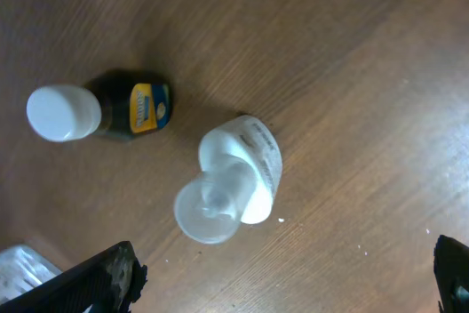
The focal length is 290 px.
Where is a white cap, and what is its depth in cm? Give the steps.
Position in the image: (64, 107)
Opposite edges: (62, 85), (65, 140)
Apparent size = √((65 − 62)² + (140 − 85)²) = 55 px
True size ≈ 2.9 cm
Depth = focal length × true size / apparent size = 290 × 2.9 / 55 = 15.3 cm
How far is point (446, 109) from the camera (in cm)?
23.4
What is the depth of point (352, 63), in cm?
23.4
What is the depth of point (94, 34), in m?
0.253
